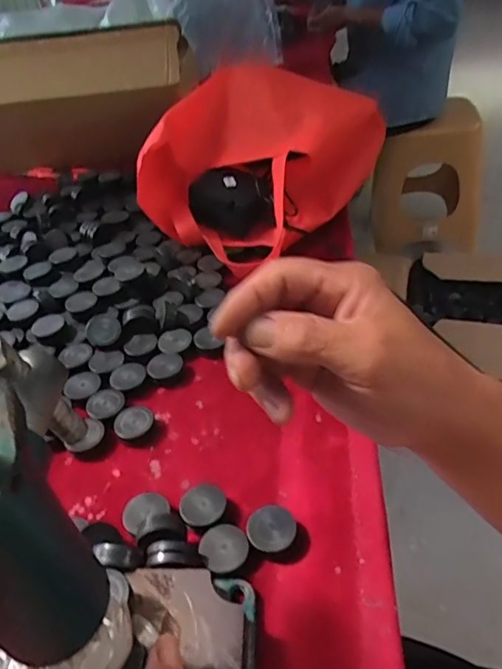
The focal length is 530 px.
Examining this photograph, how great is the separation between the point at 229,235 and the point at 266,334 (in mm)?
401

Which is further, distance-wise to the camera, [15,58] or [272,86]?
[15,58]

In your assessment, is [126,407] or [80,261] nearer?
[126,407]

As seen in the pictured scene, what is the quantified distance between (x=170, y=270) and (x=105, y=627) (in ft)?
1.421

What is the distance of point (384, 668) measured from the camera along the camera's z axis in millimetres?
299

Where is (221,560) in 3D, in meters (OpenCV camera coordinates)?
(-0.019, 0.147, 0.343)

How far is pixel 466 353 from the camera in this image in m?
1.173

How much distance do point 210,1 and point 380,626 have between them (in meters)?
1.505

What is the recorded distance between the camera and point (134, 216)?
2.287 ft

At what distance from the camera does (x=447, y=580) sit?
3.148ft

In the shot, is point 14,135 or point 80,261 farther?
point 14,135

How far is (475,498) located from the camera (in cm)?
31.0

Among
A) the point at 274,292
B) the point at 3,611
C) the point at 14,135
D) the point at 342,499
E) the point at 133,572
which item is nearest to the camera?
the point at 3,611

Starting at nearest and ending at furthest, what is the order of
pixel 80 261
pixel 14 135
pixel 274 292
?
pixel 274 292, pixel 80 261, pixel 14 135

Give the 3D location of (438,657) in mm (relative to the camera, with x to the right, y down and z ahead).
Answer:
(174, 298, 486)

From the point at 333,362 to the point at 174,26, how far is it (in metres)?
0.827

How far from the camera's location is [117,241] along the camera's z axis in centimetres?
64.8

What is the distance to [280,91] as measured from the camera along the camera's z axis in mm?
661

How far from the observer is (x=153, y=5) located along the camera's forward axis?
4.239 feet

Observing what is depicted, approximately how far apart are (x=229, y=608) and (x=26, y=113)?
0.805m

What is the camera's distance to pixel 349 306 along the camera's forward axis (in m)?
0.250

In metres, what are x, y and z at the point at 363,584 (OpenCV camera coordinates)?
(0.071, 0.158, 0.332)

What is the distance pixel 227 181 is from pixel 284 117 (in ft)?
0.351
